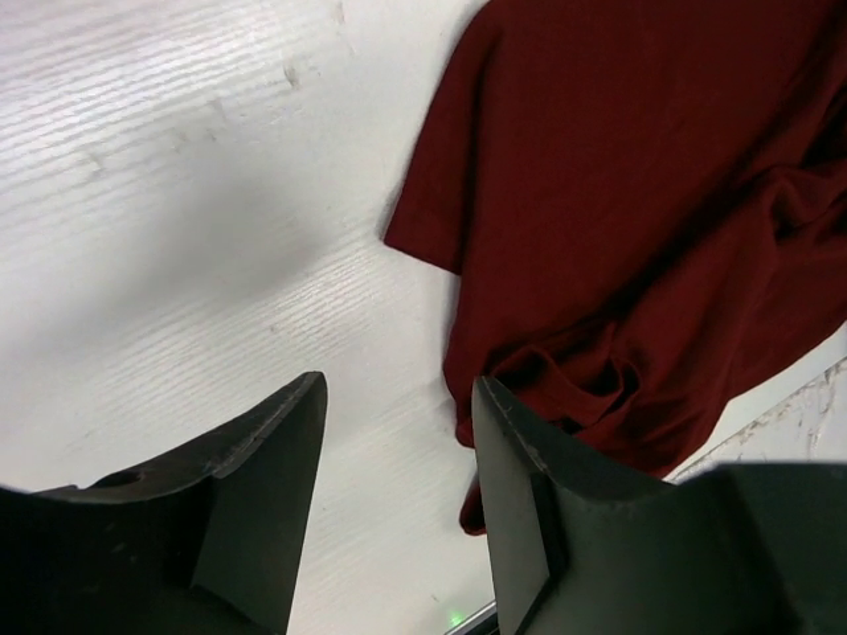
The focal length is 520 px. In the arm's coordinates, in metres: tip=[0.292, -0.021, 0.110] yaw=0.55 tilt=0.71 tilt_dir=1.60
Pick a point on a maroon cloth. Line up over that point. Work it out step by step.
Maroon cloth: pixel (627, 177)
Spot straight below the gripper: (326, 311)
Gap right in the picture ≈ 0.156 m
Gap up in the picture ≈ 0.058 m
Picture right, in the arm's axes = (cos(yaw), sin(yaw)) = (cos(0.55), sin(0.55)) = (0.853, 0.523)
Picture up, in the arm's axes = (-sin(yaw), cos(yaw)) = (-0.523, 0.853)
Move = gap right × picture right + gap up × picture up = 0.156 × (0.853, 0.523) + 0.058 × (-0.523, 0.853) = (0.103, 0.131) m
New position = tip + move = (0.292, -0.021) + (0.103, 0.131) = (0.395, 0.110) m
Length of the move = √(0.103² + 0.131²) = 0.167 m
Already lined up (within 0.02 m)? 0.167 ≥ 0.02, so no
